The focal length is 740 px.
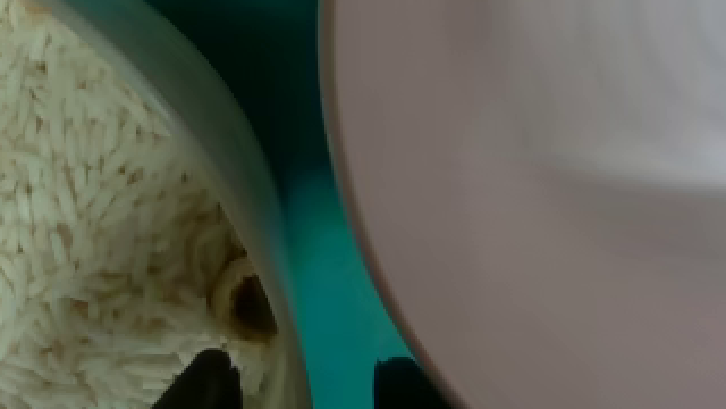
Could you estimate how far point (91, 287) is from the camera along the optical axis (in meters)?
0.103

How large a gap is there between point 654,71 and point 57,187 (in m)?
0.085

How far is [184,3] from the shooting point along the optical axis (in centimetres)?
11.0

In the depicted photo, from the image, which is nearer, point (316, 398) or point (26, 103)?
point (26, 103)

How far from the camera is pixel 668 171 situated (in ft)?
0.359

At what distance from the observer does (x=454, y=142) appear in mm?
99

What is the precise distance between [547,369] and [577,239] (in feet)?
0.069

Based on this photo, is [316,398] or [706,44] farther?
[316,398]

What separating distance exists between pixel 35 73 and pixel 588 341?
8.4 cm

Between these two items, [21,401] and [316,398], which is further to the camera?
[316,398]

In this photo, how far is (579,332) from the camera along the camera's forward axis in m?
0.101

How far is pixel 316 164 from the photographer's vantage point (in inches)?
4.68

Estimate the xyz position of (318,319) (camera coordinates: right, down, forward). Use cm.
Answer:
(-0.8, 2.0, 13.1)

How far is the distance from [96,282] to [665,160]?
0.272 ft

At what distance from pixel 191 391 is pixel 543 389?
0.042 m

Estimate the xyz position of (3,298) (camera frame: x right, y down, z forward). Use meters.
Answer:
(-0.050, 0.013, 0.102)

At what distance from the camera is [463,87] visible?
100 mm

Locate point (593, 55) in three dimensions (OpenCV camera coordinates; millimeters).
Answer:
(32, -21, 104)

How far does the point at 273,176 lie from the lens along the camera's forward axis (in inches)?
4.64

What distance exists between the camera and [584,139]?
108 millimetres
